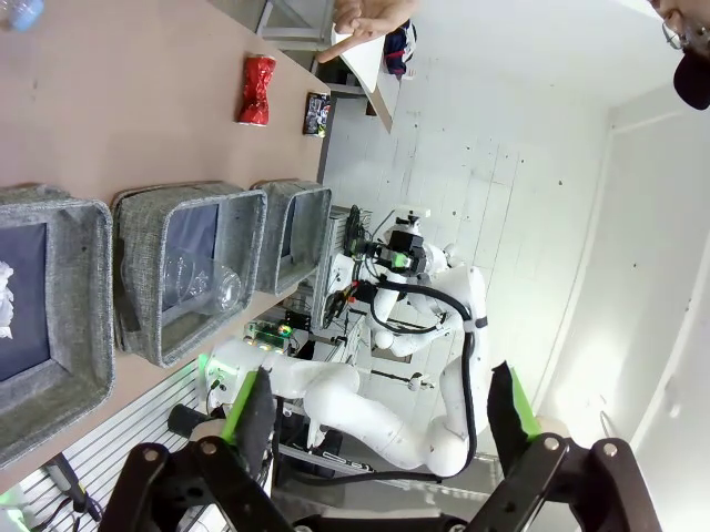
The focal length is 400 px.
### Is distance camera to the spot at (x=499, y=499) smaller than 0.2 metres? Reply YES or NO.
YES

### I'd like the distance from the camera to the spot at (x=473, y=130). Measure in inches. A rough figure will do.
127 inches from the camera.

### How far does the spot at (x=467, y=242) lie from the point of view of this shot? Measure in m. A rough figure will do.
The camera is 3.48 metres from the spot at (x=467, y=242).

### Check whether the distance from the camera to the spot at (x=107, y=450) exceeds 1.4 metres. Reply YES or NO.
NO

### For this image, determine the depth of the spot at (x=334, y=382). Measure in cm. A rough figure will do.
Around 95 centimetres.

